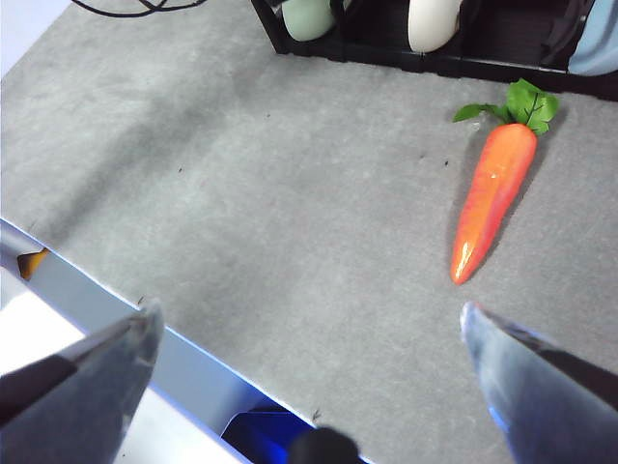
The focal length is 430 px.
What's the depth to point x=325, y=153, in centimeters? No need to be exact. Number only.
45

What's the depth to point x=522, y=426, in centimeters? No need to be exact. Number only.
10

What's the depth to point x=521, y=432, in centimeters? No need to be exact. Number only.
10

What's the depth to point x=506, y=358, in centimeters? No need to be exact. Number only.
11

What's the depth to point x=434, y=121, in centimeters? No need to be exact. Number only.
43

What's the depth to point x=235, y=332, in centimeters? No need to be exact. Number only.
40

